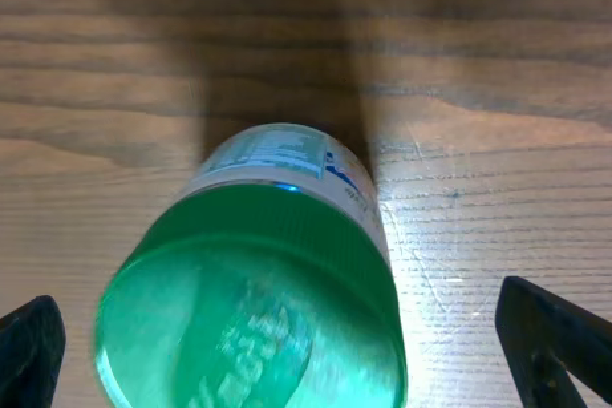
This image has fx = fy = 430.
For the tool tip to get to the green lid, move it 0 centimeters left, 1 centimeter up and 1 centimeter back.
